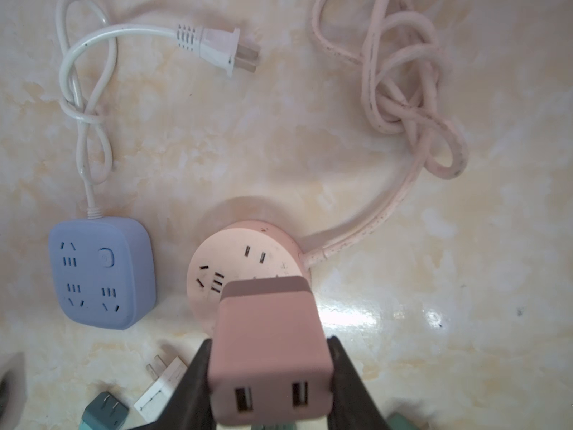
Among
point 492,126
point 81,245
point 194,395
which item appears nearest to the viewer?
point 194,395

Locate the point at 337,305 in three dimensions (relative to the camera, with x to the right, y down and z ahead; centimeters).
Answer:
(4.2, 7.0, 20.5)

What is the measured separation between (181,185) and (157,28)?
109 millimetres

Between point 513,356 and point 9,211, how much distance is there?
1.656 ft

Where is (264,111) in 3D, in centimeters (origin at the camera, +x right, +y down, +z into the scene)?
(-1.8, -7.7, 19.2)

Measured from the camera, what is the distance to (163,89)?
20.3cm

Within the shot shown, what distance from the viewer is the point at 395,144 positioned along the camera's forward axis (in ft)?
0.590

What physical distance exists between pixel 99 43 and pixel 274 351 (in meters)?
0.282

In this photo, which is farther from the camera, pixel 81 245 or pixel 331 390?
pixel 81 245

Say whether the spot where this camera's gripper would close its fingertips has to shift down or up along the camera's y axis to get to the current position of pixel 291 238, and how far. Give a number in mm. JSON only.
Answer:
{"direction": "up", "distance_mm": 33}

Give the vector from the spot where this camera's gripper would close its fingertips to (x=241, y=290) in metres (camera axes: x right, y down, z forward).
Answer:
(-0.012, -0.021, 0.007)

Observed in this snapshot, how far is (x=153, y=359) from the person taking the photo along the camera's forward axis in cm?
25.0

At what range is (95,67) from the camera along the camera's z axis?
0.211 meters

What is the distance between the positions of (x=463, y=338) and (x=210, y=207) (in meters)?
0.223

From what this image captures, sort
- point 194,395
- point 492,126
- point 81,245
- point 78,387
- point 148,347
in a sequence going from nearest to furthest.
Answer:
point 194,395 < point 492,126 < point 81,245 < point 148,347 < point 78,387

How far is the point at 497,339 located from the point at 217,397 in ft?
0.696

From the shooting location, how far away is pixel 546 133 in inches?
6.49

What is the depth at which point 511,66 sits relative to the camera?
0.162m

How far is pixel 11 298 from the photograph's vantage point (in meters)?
0.277

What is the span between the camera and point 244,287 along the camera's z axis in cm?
10.3

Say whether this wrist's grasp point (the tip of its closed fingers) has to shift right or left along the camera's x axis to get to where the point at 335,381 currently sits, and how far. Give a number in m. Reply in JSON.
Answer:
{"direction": "right", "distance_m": 0.022}

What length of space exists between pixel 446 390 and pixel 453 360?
0.083 ft

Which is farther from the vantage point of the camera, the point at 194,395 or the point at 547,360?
the point at 547,360

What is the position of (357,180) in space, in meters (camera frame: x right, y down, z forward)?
(0.053, -0.024, 0.188)

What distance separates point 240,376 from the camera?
2.92 inches

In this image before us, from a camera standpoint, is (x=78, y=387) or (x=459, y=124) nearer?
(x=459, y=124)

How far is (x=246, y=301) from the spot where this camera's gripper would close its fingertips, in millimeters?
21
